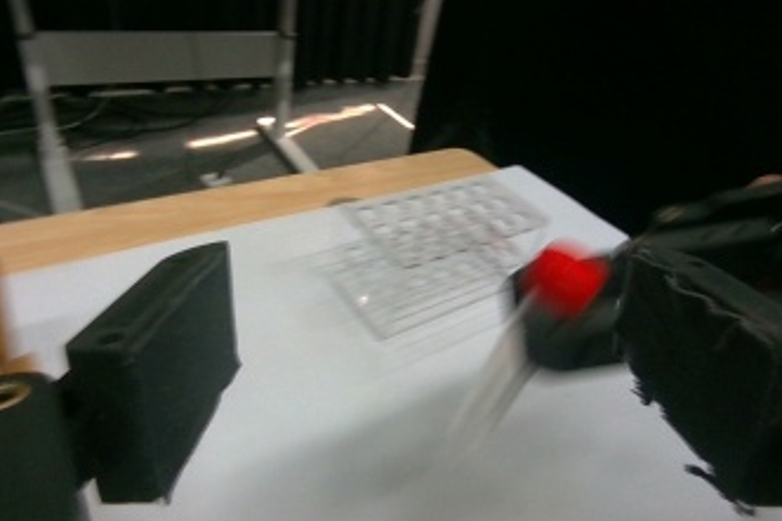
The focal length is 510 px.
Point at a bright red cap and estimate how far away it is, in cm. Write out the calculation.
Location: (564, 277)
Edge pixels: (537, 258), (593, 298)
Size in the image = √((593 - 537)² + (298 - 258)²) = 69 px
Real size ≈ 2.0 cm
Depth = focal length · real size / size in the image = 510 · 2.0 / 69 = 14.8 cm
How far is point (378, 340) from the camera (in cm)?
37.9
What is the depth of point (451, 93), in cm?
157.8
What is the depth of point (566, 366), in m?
0.17
